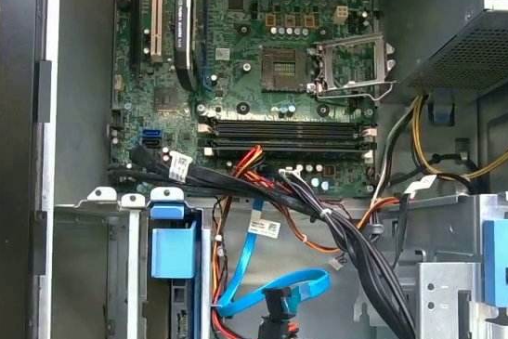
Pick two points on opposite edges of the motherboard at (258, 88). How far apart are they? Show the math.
Physical size ≈ 24.0 cm
Edges: (113, 82), (375, 93)
Apparent size = √((375 − 113)² + (93 − 82)²) = 262 px
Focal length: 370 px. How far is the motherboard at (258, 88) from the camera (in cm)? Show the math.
Depth = focal length × physical size / apparent size = 370 × 24.0 / 262 = 33.9 cm
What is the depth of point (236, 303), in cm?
25.5
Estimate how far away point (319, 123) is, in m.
0.341
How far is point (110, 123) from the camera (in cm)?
33.3
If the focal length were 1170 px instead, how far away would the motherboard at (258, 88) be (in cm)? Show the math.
Depth = focal length × physical size / apparent size = 1170 × 24.0 / 262 = 107.2 cm
